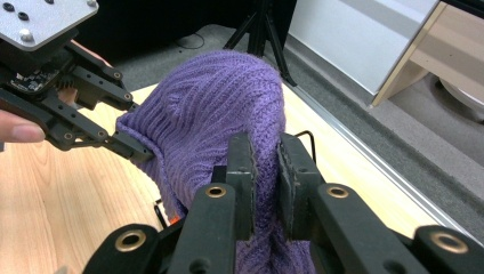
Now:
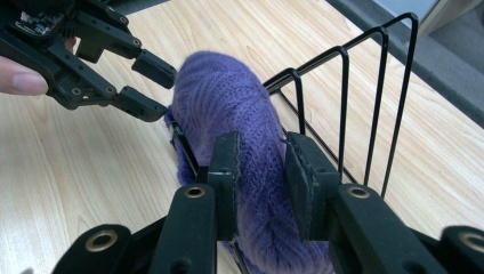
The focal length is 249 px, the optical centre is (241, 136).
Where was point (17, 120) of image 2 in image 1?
[25, 184]
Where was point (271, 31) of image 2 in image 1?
hidden
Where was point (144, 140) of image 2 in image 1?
[131, 202]
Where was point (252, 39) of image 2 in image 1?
hidden
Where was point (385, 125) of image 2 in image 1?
hidden
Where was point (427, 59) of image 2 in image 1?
[388, 120]
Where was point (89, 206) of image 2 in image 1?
[80, 260]
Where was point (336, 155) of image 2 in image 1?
hidden
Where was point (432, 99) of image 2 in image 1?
[365, 168]
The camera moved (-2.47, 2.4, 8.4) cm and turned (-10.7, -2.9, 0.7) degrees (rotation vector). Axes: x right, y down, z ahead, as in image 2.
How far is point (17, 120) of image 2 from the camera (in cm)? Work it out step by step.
Same point in image 1: (25, 184)
Lens distortion: small
With the camera's turn undone = (25, 184) rotated by (10.7, 2.9, -0.7) degrees = (50, 138)
Disparity in x = 50 - 17 = 33 px
Pixels from centre = 50 - 241 = -191 px
Depth = (focal length * move right - pixels from centre * move ahead) / disparity = (249 * (-2.47) - (-191) * 8.4) / 33 = (-615.03 - (-1604.4)) / 33 = 989.37 / 33 = 30.0 cm
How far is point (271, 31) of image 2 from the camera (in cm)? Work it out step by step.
Same point in image 1: hidden, so can't triangulate
Depth ≈ 39.4 cm
